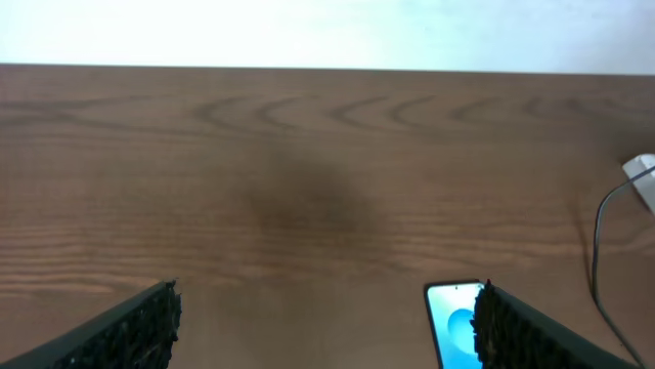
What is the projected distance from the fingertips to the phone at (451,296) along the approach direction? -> The axial distance from the jaws to the phone at (451,296) is 21.2cm.
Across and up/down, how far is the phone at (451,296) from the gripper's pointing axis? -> In the gripper frame, pointing the fingers straight at the phone at (451,296) calls for a shift of 13.9cm to the right and 20.8cm down.
